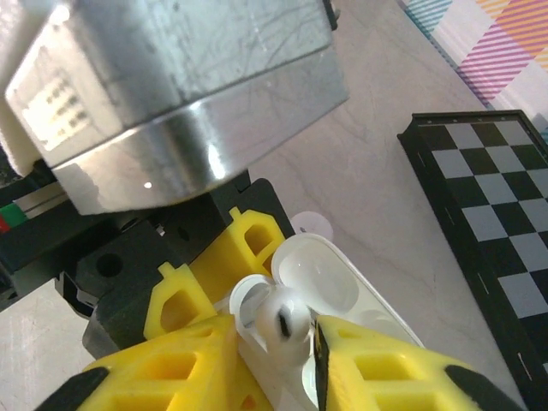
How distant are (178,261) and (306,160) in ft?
1.121

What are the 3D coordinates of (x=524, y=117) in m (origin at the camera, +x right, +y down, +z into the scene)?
(0.353, -0.124, 0.462)

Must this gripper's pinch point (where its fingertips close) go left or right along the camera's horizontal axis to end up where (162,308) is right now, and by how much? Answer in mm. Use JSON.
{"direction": "left", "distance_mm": 30}

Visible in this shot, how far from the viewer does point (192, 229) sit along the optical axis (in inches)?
4.58

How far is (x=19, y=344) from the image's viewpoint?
0.898 ft

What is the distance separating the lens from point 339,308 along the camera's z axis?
104 millimetres

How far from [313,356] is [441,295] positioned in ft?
1.034

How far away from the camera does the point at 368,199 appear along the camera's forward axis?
40.4 centimetres

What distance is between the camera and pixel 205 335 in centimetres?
8.0

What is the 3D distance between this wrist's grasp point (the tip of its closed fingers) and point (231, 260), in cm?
2.9

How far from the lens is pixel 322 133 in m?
0.444

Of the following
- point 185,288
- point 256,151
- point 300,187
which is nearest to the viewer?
point 256,151

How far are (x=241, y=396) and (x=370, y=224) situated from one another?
316 millimetres

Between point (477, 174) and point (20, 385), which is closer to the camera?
point (20, 385)

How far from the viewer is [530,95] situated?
490 millimetres

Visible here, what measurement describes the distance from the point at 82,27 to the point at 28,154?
0.047 meters

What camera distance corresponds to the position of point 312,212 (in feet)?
1.181

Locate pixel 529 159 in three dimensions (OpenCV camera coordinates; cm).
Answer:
(33.1, -6.0, 42.5)

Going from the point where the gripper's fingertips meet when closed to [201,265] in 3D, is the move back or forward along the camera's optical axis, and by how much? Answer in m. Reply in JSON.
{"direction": "forward", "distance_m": 0.031}

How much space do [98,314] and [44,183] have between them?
0.109 ft

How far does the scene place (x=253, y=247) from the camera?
0.381 feet

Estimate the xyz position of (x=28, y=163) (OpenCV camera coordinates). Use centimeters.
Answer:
(-5.4, -1.0, 7.5)

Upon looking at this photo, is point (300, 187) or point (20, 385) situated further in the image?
point (300, 187)

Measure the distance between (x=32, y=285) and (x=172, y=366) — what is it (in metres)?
0.040

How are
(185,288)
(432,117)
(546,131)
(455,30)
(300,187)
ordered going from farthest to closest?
(455,30), (546,131), (432,117), (300,187), (185,288)

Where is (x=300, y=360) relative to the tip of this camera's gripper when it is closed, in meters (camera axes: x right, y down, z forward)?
(0.007, 0.008, 0.001)

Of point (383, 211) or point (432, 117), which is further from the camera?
point (432, 117)
